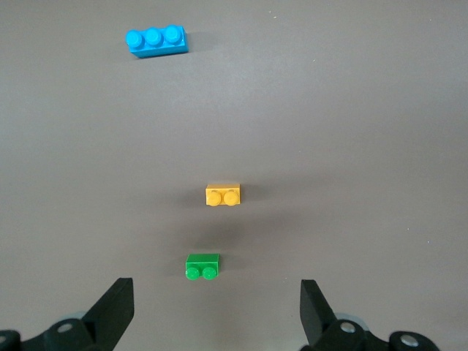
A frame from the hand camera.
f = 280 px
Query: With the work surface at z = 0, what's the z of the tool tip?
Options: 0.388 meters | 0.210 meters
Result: 0.388 meters
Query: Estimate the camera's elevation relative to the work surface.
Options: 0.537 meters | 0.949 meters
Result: 0.537 meters
